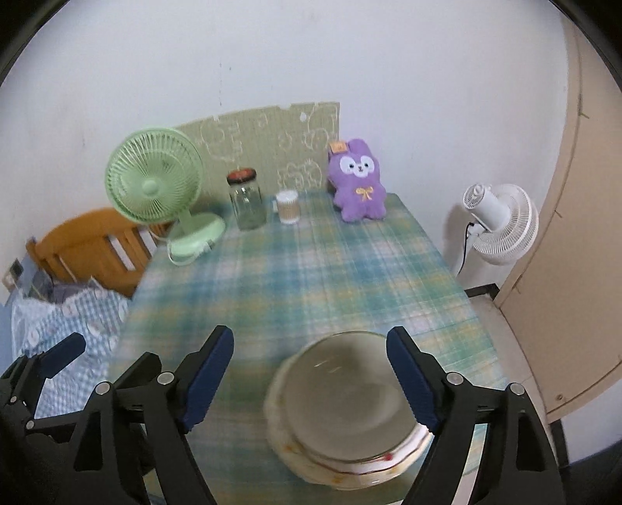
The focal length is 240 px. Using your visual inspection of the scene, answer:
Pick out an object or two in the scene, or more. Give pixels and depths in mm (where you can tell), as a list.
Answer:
- plates [331,472]
- bowl [346,392]: 207 mm

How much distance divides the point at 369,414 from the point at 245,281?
34.8 cm

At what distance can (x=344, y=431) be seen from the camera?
0.559 feet

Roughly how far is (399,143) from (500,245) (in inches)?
17.44

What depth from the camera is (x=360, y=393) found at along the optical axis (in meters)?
0.206

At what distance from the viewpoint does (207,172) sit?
0.597 metres

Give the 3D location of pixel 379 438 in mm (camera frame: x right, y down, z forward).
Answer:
(57, 141, 152)

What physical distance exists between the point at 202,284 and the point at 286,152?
1.320 feet

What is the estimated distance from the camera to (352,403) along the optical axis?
7.83 inches

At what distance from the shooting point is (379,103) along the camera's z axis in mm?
508

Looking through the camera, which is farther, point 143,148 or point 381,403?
point 143,148

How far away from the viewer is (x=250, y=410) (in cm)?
28.2

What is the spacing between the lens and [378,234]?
0.544 meters

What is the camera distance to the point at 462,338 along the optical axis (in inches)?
13.05

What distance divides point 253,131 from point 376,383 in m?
0.608

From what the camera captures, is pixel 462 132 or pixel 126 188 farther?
pixel 462 132

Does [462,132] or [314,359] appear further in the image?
[462,132]

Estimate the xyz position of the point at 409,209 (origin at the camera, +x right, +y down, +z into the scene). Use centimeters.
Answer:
(34.0, -19.4, 75.4)
